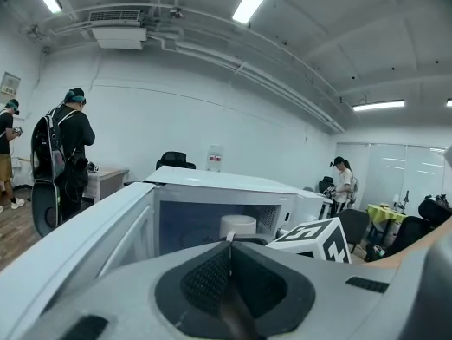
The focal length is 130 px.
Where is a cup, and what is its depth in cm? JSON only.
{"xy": [236, 225], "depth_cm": 25.1}
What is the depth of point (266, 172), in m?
2.825
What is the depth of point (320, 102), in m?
2.845
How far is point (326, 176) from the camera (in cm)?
354.9
